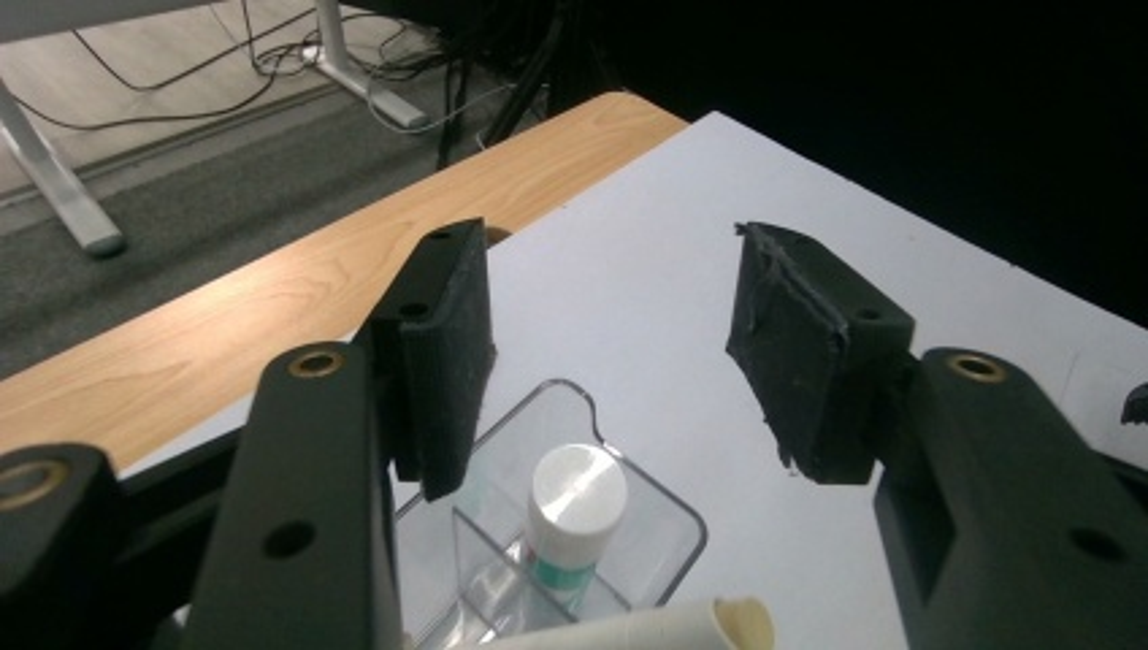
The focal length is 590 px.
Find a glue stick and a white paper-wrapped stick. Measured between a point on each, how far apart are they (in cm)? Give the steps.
Glue stick: at (575, 507), depth ≈ 15.1 cm
White paper-wrapped stick: at (718, 624), depth ≈ 11.2 cm
Difference across the image ≈ 2.9 cm
Depth difference = 15.1 - 11.2 = 3.9 cm
Straight-line distance = sqrt(difference across the image^2 + depth difference^2) = sqrt(2.9^2 + 3.9^2) = 4.9 cm
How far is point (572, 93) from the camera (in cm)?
144.0
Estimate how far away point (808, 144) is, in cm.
113.7
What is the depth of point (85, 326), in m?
1.020
